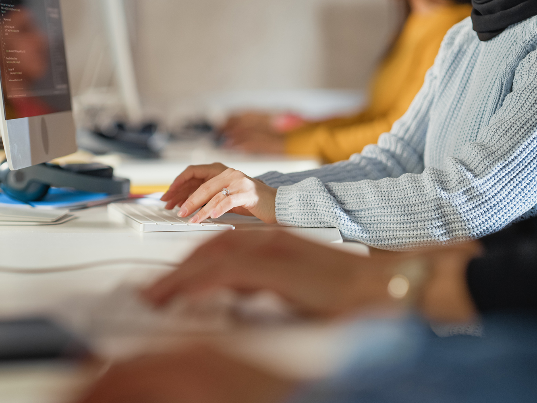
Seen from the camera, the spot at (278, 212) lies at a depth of 109.7 centimeters.
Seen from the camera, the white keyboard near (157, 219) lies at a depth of 113.6 centimeters.
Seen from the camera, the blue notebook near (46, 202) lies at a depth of 131.3 centimeters.
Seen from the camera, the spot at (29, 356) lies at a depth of 63.5 centimeters.
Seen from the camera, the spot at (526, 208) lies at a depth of 103.7 centimeters.
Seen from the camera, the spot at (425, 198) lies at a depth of 102.8 centimeters.
